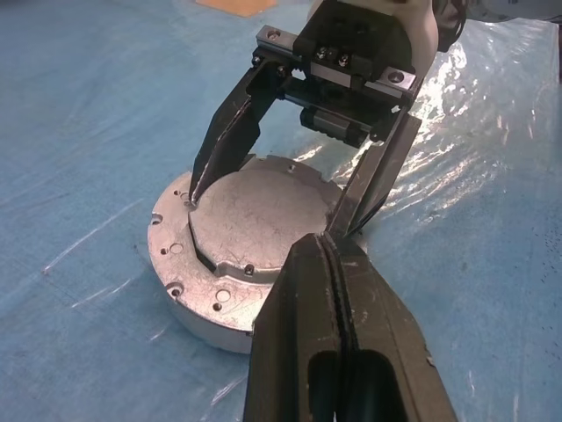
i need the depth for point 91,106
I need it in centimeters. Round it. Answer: Approximately 26 cm.
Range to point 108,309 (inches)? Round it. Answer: Point 108,309 sits about 6 in away.
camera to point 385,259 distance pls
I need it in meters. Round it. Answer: Estimated at 0.18 m.
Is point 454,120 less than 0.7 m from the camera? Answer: yes
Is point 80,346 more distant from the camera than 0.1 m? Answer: yes
